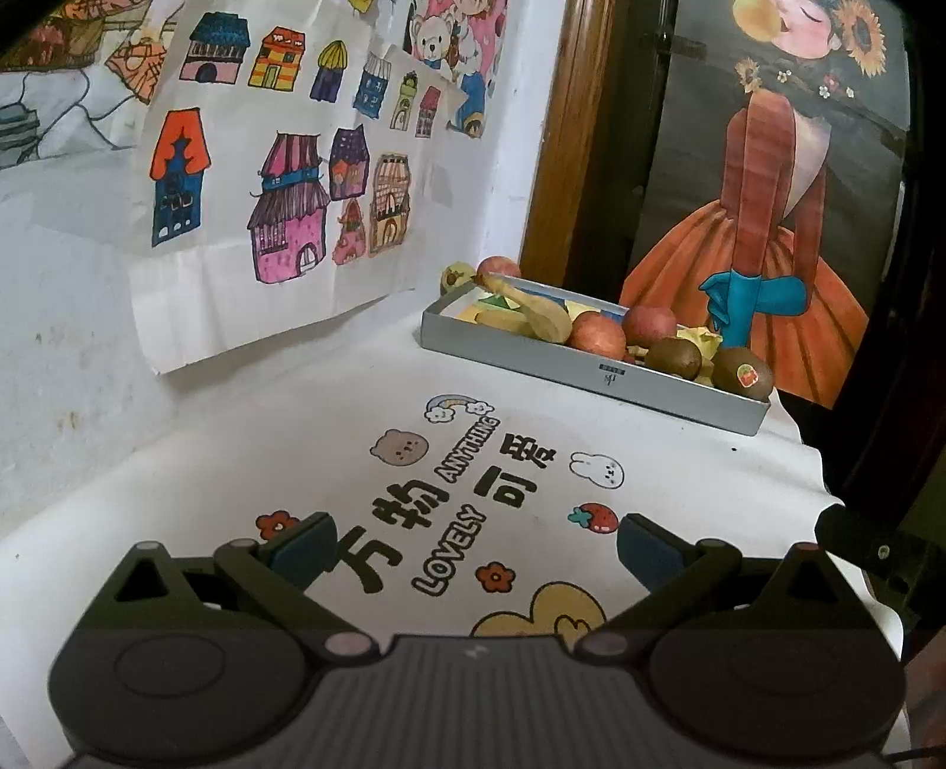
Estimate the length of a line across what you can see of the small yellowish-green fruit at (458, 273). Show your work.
True size ≈ 5.0 cm
Opposite edges: (439, 285), (470, 266)
Size in pixels = √((470 − 439)² + (285 − 266)²) = 36 px
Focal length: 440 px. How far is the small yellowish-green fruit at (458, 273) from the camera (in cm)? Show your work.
Depth = focal length × true size / size in pixels = 440 × 5.0 / 36 = 61.1 cm
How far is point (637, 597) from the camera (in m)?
0.194
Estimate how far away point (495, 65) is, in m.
0.482
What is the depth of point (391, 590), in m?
0.178
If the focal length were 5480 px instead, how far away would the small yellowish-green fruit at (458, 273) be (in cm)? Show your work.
Depth = focal length × true size / size in pixels = 5480 × 5.0 / 36 = 761.1 cm
